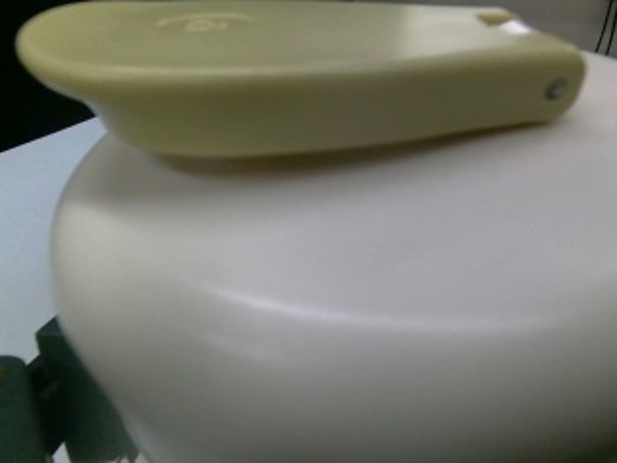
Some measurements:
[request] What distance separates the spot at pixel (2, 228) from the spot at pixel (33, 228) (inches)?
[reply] Roughly 0.8 in.
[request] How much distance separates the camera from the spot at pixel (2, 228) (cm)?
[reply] Roughly 26.9 cm.
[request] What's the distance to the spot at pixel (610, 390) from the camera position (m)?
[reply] Roughly 0.046 m.
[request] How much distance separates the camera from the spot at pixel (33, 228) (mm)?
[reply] Roughly 265 mm.
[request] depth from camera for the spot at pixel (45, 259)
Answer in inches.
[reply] Roughly 9.4 in.
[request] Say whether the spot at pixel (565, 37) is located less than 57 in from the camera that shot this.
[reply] Yes.
